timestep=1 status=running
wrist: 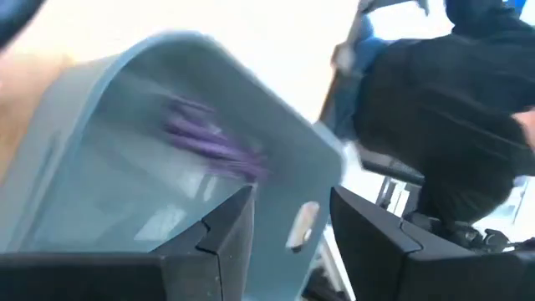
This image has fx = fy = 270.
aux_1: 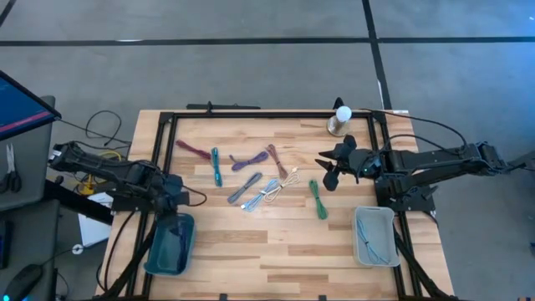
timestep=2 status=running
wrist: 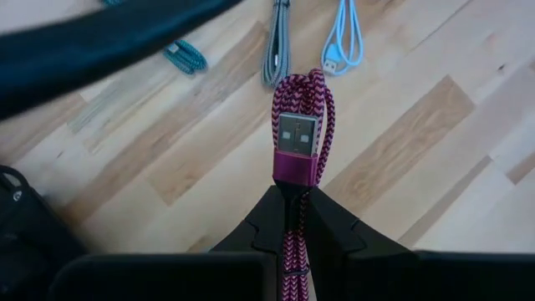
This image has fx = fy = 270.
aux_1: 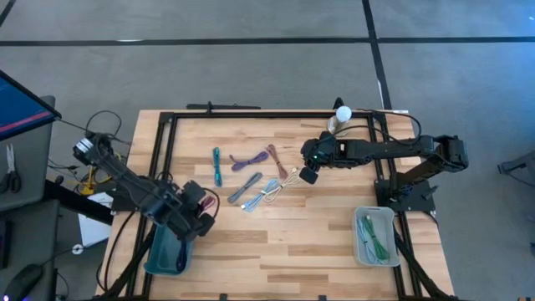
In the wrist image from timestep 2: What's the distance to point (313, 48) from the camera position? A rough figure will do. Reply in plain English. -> Roughly 278mm from the viewpoint.
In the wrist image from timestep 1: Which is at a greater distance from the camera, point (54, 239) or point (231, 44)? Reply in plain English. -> Point (231, 44) is the more distant one.
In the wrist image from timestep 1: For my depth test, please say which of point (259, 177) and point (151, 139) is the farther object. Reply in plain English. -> Point (259, 177), I'd say.
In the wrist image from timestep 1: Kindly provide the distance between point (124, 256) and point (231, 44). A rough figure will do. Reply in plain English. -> ~192mm
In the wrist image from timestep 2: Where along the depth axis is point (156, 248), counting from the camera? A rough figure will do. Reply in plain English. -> Roughly 265mm from the viewpoint.
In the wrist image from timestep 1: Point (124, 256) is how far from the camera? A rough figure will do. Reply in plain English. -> The depth is 36mm.
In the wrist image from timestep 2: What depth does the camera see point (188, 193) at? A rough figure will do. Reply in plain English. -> Looks like 268mm.
